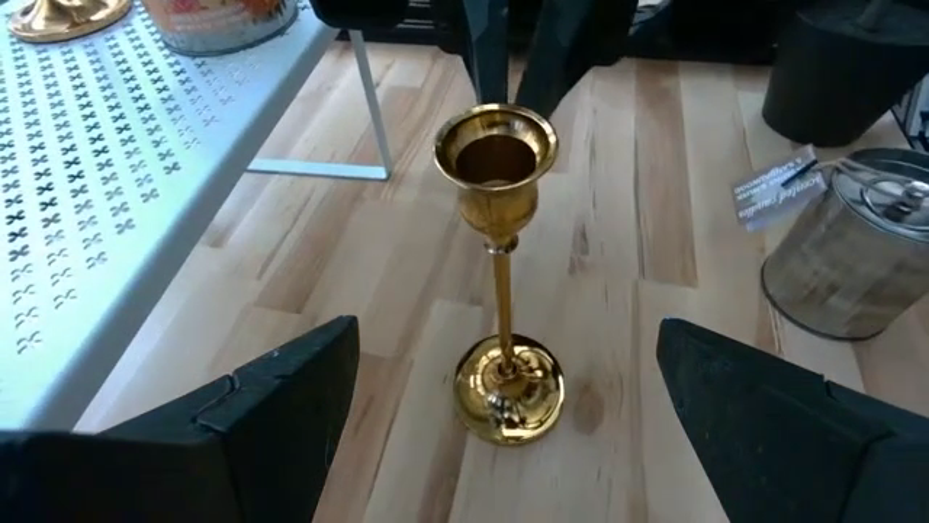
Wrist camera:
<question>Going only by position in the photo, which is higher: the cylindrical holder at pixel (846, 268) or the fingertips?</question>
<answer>The cylindrical holder at pixel (846, 268) is higher in the photo.</answer>
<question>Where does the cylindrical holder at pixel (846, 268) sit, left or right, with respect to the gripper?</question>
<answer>I'd say right.</answer>
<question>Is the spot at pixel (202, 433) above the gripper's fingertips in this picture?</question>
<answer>No.</answer>
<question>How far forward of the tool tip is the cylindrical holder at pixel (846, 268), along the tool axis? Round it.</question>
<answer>Something like 15cm.</answer>
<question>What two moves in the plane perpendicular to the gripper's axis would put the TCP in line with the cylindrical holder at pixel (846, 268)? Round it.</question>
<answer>You'd move 20cm to the right and 4cm down.</answer>
